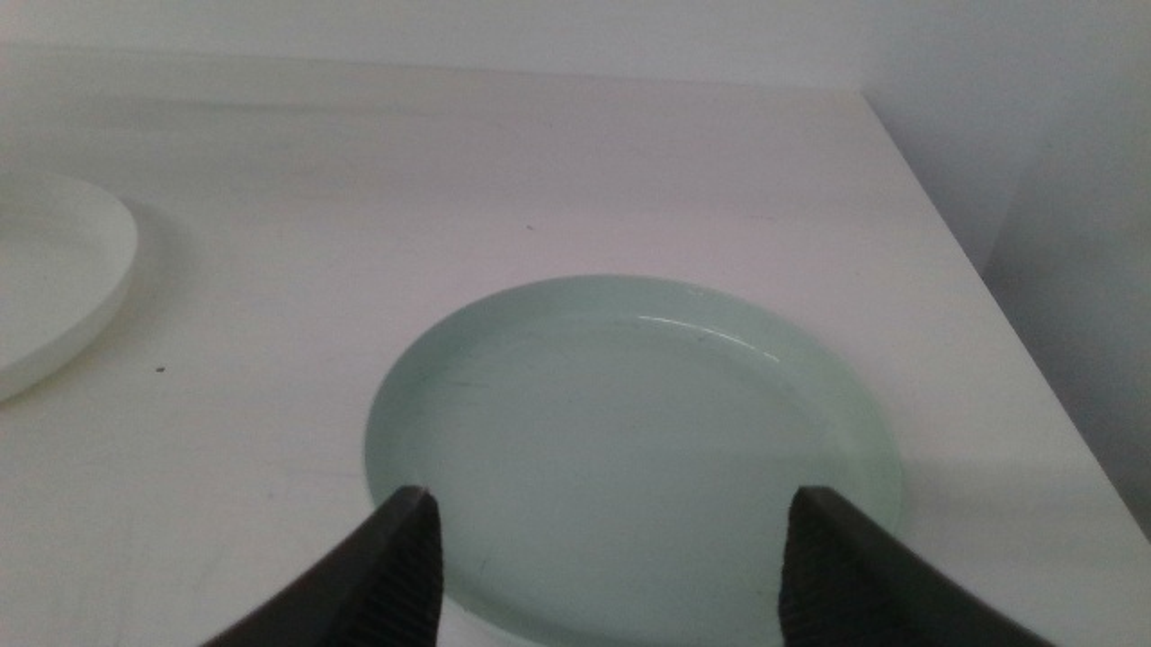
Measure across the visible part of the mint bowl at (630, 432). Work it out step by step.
Physical size ≈ 18.7 cm
Edge pixels: (365, 461), (898, 461)
Apparent size = 898 - 365 = 533 px
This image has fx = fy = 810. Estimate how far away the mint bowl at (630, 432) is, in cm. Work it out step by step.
Depth = focal length * physical size / apparent size = 810 * 18.7 / 533 = 28.4 cm
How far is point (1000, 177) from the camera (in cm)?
63.7
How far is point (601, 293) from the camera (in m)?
0.370
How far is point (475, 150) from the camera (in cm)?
50.2
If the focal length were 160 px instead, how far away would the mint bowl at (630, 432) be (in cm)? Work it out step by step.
Depth = focal length * physical size / apparent size = 160 * 18.7 / 533 = 5.6 cm
